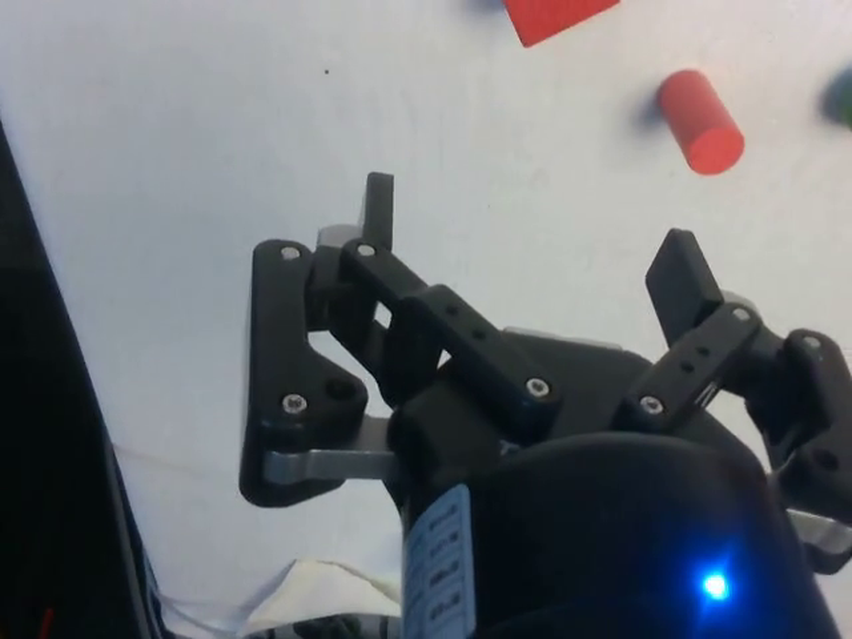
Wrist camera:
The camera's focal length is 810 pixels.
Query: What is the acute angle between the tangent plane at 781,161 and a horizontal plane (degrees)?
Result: 0
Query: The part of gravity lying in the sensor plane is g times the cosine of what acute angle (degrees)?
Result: 48
